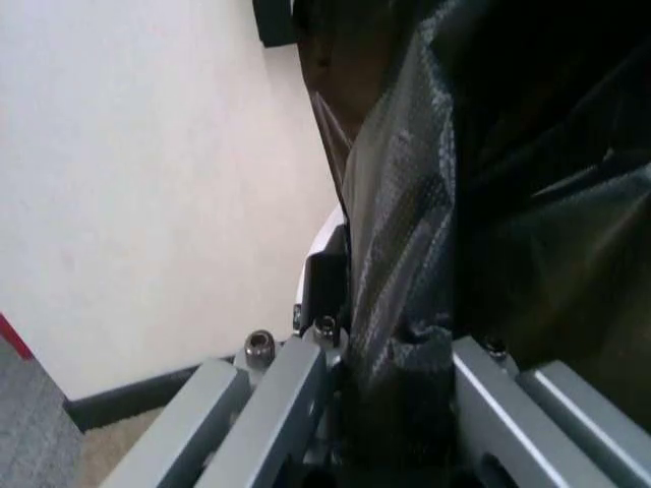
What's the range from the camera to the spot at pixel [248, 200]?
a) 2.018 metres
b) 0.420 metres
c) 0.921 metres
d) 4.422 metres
b
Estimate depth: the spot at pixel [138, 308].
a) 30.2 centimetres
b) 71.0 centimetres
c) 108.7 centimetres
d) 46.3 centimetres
d
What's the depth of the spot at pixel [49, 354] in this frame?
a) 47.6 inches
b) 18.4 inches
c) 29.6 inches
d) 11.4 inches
b
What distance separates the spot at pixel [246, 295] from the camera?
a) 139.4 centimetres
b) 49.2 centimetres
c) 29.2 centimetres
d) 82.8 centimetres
b
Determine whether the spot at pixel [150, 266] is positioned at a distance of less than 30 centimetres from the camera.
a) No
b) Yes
a
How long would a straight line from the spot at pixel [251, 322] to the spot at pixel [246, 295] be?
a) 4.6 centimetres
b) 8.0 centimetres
a
